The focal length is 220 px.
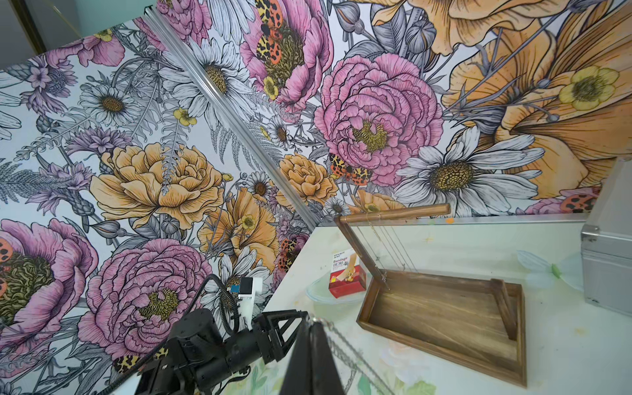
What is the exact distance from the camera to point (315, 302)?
714 millimetres

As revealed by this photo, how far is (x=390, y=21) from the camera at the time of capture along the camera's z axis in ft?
1.396

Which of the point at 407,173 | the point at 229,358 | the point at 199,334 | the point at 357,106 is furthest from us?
the point at 407,173

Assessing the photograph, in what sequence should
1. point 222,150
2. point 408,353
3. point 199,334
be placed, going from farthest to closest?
1. point 222,150
2. point 408,353
3. point 199,334

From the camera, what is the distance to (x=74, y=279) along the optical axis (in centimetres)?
57.7

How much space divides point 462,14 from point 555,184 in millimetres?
378

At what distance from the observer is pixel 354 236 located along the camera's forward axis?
533 mm

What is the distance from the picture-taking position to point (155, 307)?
68.5cm

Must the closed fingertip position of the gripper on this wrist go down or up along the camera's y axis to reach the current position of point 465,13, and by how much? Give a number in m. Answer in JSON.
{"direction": "up", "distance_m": 0.349}

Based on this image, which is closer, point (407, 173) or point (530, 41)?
point (530, 41)

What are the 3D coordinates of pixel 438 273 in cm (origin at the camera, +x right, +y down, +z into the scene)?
(31.6, 15.4, 54.4)

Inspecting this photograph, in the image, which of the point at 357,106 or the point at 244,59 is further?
the point at 244,59

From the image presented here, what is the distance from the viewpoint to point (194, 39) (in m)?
0.730

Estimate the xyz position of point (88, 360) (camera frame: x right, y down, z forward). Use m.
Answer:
(-0.588, 0.379, 0.584)

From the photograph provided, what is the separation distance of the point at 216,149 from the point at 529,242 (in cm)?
94.3

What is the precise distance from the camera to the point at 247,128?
894mm

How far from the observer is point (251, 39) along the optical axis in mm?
618

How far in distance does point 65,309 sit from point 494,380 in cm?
95.1

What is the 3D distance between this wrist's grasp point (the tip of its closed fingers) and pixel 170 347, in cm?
36.8

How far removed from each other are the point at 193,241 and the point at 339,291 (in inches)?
20.38

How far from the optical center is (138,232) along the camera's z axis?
0.670m

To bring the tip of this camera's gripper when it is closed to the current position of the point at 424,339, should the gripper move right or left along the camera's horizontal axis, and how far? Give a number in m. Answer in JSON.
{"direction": "right", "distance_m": 0.239}

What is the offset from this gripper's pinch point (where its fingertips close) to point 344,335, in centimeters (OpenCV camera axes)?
(8.8, 26.4, 48.3)

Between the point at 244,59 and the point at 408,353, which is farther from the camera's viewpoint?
the point at 244,59

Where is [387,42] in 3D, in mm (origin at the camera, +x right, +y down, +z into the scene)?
(159, -312, 451)

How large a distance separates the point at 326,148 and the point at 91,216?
2.299 feet

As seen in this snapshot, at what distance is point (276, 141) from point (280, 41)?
1.095ft
